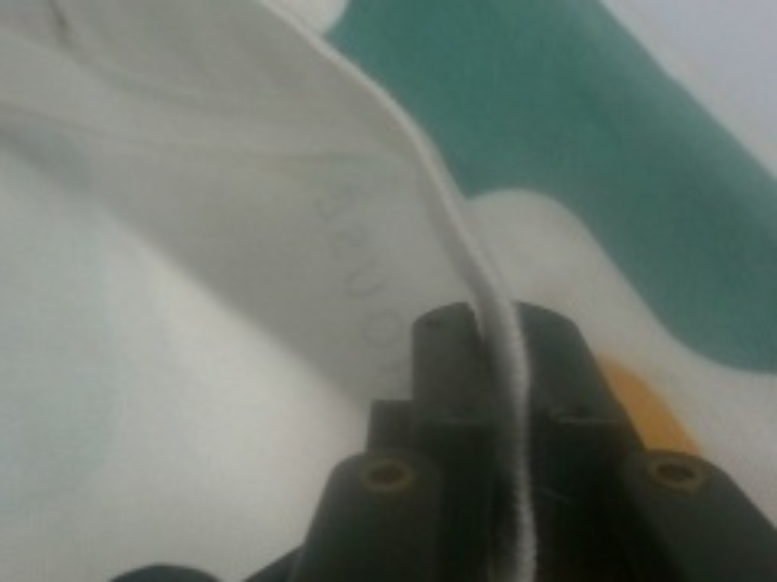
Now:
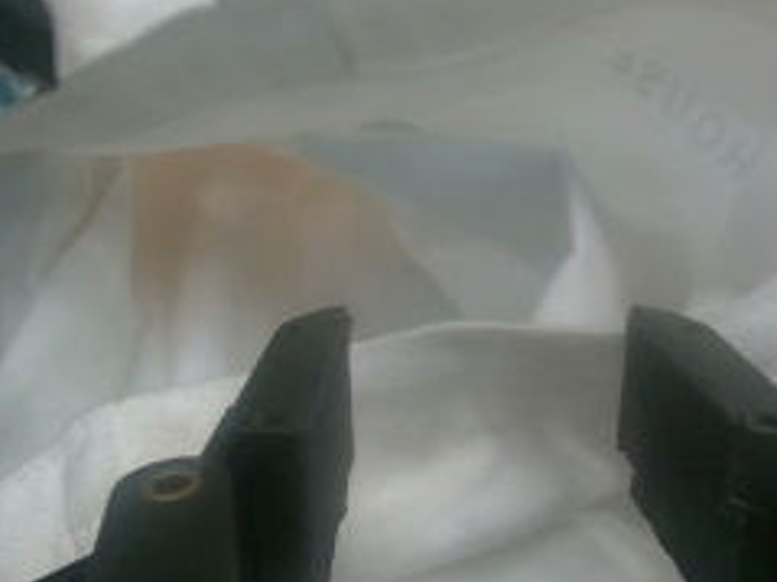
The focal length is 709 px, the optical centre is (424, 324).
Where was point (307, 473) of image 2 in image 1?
on the gripper
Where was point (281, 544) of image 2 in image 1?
on the gripper
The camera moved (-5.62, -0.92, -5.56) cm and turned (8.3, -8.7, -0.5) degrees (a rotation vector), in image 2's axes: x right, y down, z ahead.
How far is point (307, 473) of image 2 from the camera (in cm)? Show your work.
In image 1: it moves with the camera, so can't triangulate
Estimated depth ≈ 7.4 cm
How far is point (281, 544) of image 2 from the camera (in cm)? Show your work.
In image 1: it moves with the camera, so can't triangulate
Estimated depth ≈ 7.5 cm
